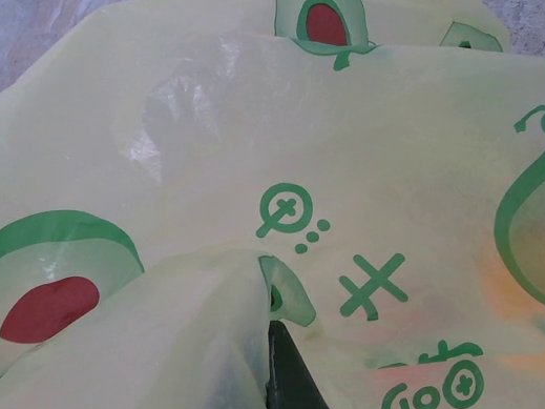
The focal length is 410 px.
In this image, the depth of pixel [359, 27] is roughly 205 millimetres.
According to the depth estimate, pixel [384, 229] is 191 millimetres from the camera.
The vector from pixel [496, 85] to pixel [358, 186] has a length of 77 millimetres.
